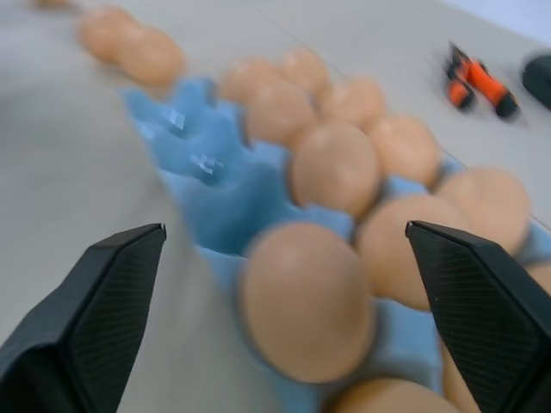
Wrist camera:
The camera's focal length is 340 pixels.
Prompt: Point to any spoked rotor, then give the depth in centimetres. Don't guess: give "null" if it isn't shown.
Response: null

